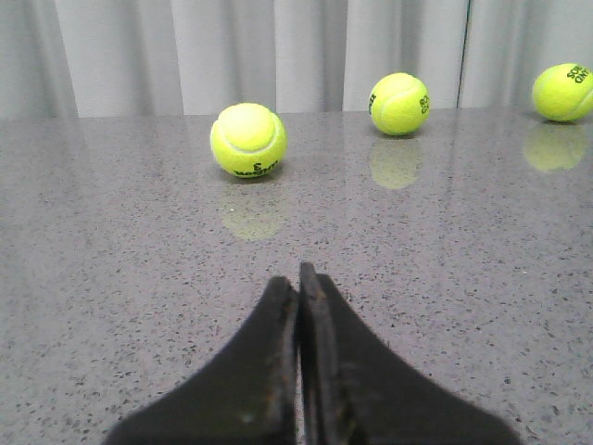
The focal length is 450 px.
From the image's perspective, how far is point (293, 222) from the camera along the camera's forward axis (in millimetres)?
345

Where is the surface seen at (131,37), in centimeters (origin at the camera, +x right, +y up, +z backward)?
(-23.2, 23.0, -64.0)

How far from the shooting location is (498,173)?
0.415 metres

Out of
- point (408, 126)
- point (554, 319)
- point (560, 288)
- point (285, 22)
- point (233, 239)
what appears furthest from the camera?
point (285, 22)

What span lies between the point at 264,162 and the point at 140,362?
0.229 meters

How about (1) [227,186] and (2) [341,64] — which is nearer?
(1) [227,186]

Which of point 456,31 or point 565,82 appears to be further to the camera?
point 456,31

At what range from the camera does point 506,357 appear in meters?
0.210

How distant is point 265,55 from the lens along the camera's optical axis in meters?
0.632

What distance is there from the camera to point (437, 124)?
576mm

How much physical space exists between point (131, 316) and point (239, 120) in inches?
8.10

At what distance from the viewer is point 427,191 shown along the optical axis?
0.387 meters

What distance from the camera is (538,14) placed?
1.996ft

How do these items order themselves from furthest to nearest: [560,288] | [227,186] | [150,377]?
[227,186]
[560,288]
[150,377]

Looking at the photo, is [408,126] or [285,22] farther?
[285,22]

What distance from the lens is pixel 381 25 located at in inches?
23.77

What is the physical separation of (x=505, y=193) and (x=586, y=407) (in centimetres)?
22.0

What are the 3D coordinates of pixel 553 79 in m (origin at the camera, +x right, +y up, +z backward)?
(0.292, 0.140, -0.523)

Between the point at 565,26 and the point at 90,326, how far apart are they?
65.7 cm

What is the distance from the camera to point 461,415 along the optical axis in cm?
6.2

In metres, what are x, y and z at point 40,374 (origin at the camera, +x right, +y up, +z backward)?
(-0.122, -0.081, -0.217)

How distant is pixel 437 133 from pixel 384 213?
0.228 metres

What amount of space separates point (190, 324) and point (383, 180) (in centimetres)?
23.6
